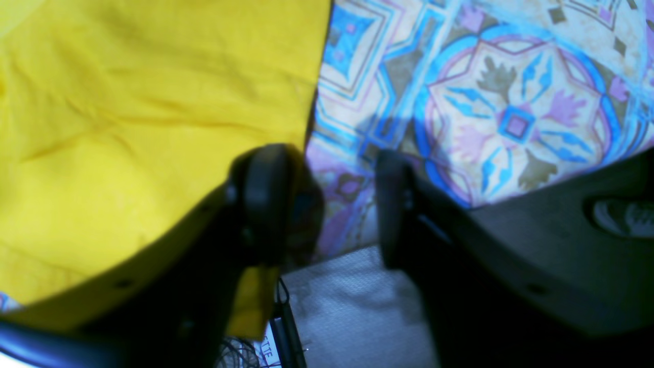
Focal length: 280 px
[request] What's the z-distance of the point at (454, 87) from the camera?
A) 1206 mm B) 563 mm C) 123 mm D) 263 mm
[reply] C) 123 mm
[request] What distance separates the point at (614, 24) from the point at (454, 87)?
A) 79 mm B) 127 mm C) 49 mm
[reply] A) 79 mm
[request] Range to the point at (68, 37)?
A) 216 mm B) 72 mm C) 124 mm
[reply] C) 124 mm
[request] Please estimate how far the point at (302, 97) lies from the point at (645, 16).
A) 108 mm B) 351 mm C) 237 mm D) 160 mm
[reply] D) 160 mm
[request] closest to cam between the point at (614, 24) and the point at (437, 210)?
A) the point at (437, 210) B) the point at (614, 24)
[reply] A) the point at (437, 210)
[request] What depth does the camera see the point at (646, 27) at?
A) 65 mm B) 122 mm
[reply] B) 122 mm
